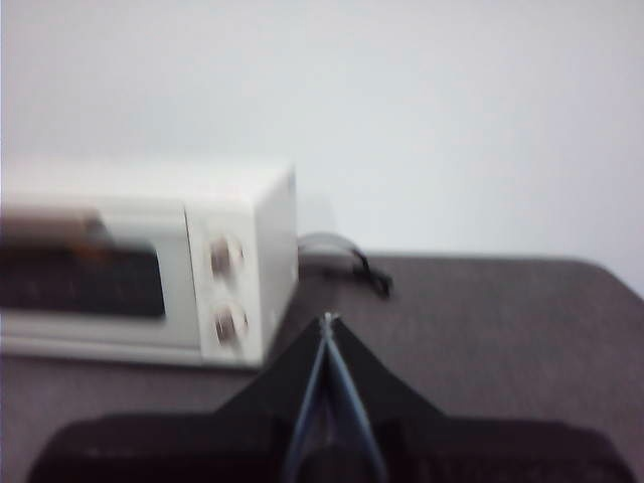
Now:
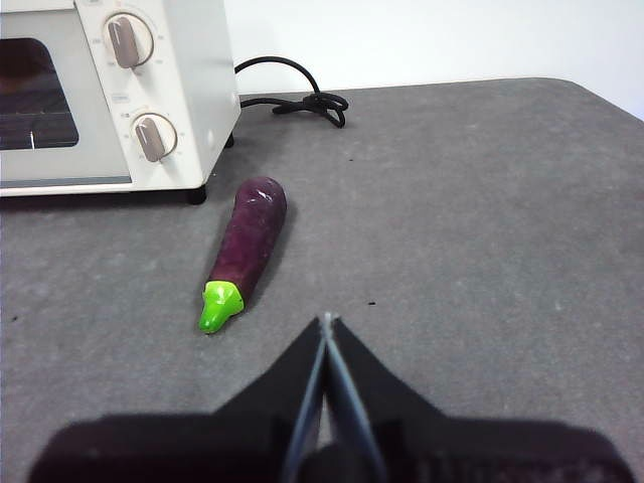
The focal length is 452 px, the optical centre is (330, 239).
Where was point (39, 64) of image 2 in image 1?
[148, 261]
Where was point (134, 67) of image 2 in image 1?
[223, 271]
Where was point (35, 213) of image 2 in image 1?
[114, 368]
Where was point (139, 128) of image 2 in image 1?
[217, 315]
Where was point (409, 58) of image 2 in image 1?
[449, 231]
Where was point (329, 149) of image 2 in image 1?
[373, 321]
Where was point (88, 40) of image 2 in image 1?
[190, 251]
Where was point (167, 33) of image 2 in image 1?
[254, 248]
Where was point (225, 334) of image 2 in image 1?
out of view
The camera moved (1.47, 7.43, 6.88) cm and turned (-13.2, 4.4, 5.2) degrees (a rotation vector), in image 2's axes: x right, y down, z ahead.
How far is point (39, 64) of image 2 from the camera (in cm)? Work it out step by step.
In image 1: (148, 261)
Lens distortion: small
Corrected for the turn = (148, 261) rotated by (13.2, -4.4, -5.2) degrees = (102, 174)
Parallax in y = 174 - 64 = 110 px
Pixels from centre = 174 - 239 = -65 px
Depth = (focal length * move down - pixels from centre * move ahead) / parallax = (452 * 7.43 - (-65) * 6.88) / 110 = (3358.36 - (-447.2)) / 110 = 3805.56 / 110 = 34.6 cm
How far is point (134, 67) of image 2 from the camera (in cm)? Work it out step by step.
In image 1: (223, 271)
Lens distortion: small
Corrected for the turn = (223, 271) rotated by (13.2, -4.4, -5.2) degrees = (183, 177)
Parallax in y = 177 - 67 = 110 px
Pixels from centre = 177 - 239 = -62 px
Depth = (focal length * move down - pixels from centre * move ahead) / parallax = (452 * 7.43 - (-62) * 6.88) / 110 = (3358.36 - (-426.56)) / 110 = 3784.92 / 110 = 34.4 cm
